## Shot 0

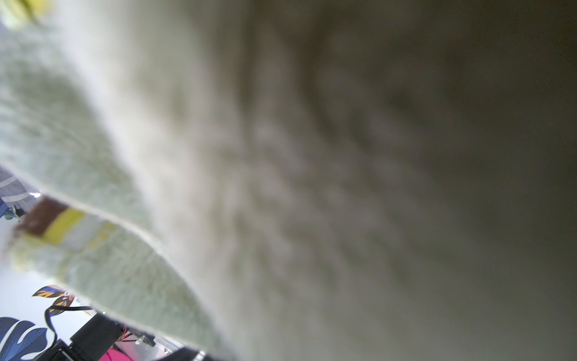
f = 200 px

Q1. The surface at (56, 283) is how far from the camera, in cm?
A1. Roughly 6.9 centimeters

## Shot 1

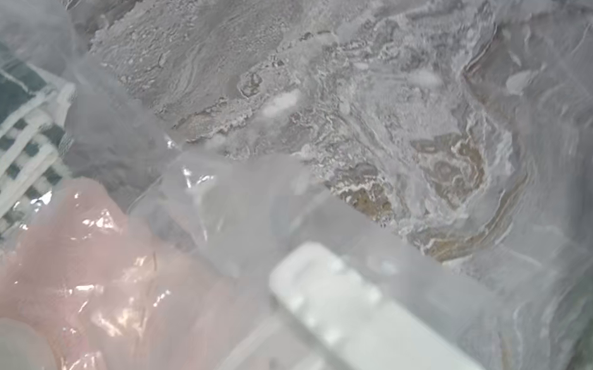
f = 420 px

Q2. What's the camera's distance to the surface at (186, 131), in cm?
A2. Roughly 27.7 centimeters

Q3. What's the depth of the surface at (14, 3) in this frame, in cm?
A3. Roughly 28.1 centimeters

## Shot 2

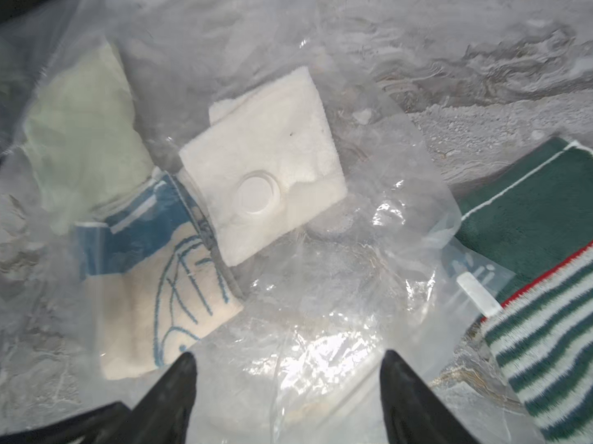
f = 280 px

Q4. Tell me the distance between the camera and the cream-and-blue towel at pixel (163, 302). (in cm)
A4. Roughly 31.7 centimeters

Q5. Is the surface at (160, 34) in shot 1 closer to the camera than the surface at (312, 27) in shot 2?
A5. Yes

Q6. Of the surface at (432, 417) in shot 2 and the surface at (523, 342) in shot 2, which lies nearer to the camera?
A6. The surface at (432, 417) in shot 2

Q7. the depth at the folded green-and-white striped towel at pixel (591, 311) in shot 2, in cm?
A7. Roughly 21.5 centimeters

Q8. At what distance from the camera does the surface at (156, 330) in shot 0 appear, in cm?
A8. Roughly 7.7 centimeters

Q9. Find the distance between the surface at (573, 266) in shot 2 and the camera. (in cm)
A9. Roughly 22.5 centimeters

